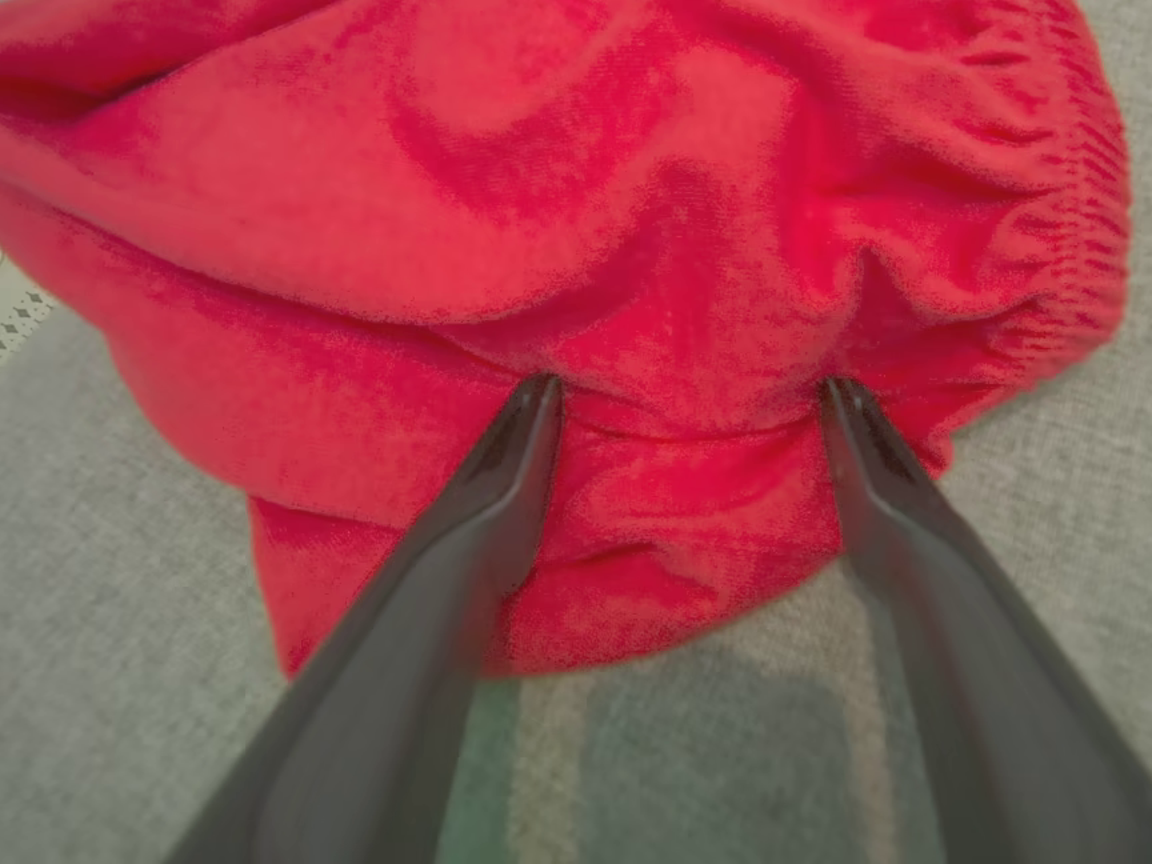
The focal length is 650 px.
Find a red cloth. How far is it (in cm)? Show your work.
Location: (402, 155)
Opposite edges: (50, 288), (1123, 288)
Apparent span = 1123 - 50 = 1073 px
Physical span ≈ 16.5 cm
Distance = focal length · physical span / apparent span = 650 · 16.5 / 1073 = 10.0 cm
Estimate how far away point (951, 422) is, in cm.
9.2
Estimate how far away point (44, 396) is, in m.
0.121
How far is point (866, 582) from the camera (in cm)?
8.3
